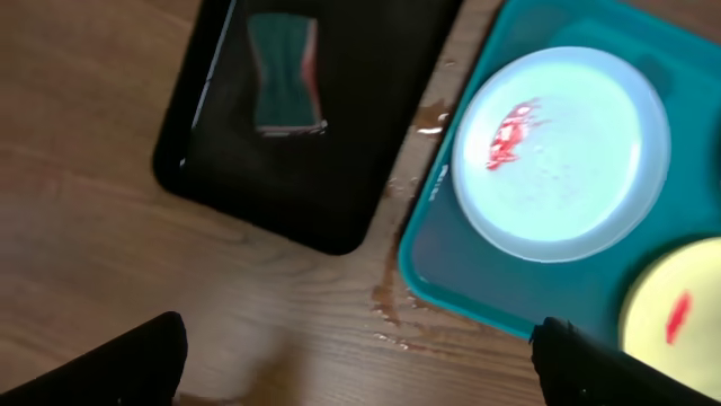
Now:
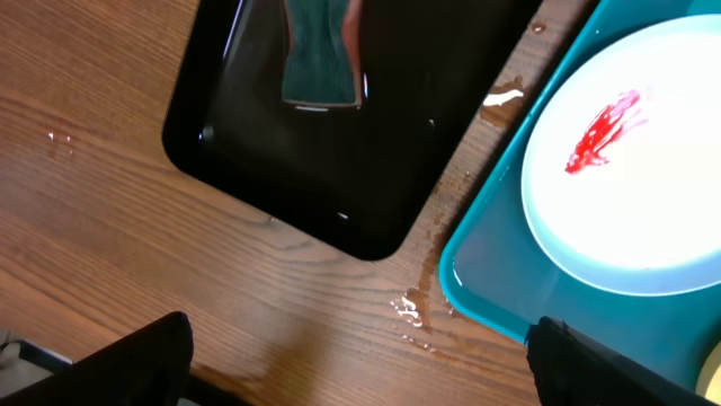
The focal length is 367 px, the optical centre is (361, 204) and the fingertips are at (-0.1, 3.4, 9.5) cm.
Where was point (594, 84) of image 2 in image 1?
[497, 97]
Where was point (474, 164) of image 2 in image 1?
[416, 170]
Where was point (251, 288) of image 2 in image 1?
[233, 305]
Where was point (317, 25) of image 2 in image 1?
[281, 67]
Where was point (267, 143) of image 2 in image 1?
[242, 167]
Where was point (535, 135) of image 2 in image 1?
[459, 141]
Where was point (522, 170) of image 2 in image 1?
[454, 170]
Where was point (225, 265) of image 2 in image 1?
[208, 287]
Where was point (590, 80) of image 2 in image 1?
[494, 95]
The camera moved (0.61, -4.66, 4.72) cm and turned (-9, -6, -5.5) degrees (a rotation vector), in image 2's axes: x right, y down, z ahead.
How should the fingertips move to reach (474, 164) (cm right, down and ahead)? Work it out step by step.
Same point in image 1: (416, 170)
Lens distortion: small
Corrected for the turn = (416, 170) rotated by (9, 6, 5.5) degrees = (464, 117)
Shift in y = 117 - 164 = -47 px
Pixels from centre = 117 - 204 = -87 px
Depth = (focal length · move down - pixels from centre · move ahead) / shift = (367 · (-4.66) - (-87) · 4.72) / (-47) = (-1710.22 - (-410.64)) / (-47) = -1299.58 / (-47) = 27.7 cm
Right of the camera = (x - centre x) · depth / focal length = (474 - 361) · 27.7 / 367 = 8.5 cm
Down from the camera = (y - centre y) · depth / focal length = (164 - 204) · 27.7 / 367 = -3.0 cm
Offset = (right, down, depth) - fingertips = (8.5, -3.0, 27.7) - (-0.1, 3.4, 9.5) = (8.6, -6.4, 18.2) cm
Between the fingers? no
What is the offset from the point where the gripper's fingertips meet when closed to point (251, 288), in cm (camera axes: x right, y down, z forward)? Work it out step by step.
Same point in image 1: (233, 305)
Lens distortion: small
Corrected for the turn = (233, 305) rotated by (9, 6, 5.5) degrees = (272, 233)
Shift in y = 233 - 288 = -55 px
Pixels from centre = 233 - 204 = 29 px
Depth = (focal length · move down - pixels from centre · move ahead) / shift = (367 · (-4.66) - 29 · 4.72) / (-55) = (-1710.22 - 136.88) / (-55) = -1847.1 / (-55) = 33.6 cm
Right of the camera = (x - centre x) · depth / focal length = (251 - 361) · 33.6 / 367 = -10.1 cm
Down from the camera = (y - centre y) · depth / focal length = (288 - 204) · 33.6 / 367 = 7.7 cm
Offset = (right, down, depth) - fingertips = (-10.1, 7.7, 33.6) - (-0.1, 3.4, 9.5) = (-10.0, 4.3, 24.1) cm
Between the fingers? no
